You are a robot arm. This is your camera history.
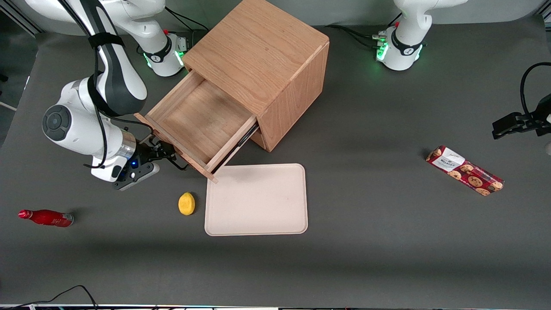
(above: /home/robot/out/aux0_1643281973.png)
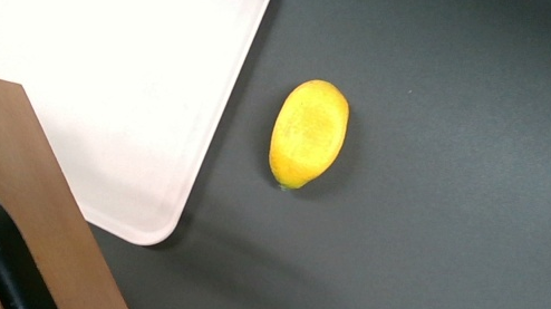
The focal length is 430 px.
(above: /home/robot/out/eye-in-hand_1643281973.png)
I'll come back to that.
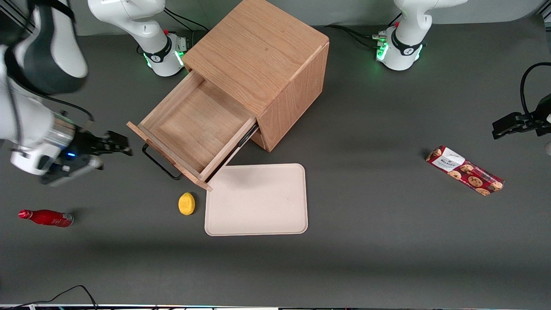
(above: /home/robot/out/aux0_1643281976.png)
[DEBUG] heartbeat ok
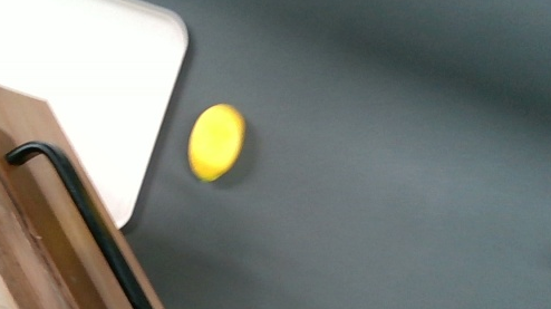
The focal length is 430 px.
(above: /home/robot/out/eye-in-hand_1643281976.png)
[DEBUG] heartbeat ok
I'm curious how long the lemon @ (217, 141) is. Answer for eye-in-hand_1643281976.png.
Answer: 85 millimetres
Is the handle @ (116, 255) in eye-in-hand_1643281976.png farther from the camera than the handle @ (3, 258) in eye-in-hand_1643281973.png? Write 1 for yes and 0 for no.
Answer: 1
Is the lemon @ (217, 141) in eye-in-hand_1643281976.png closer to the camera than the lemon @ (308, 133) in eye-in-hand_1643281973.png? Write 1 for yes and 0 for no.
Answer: 0
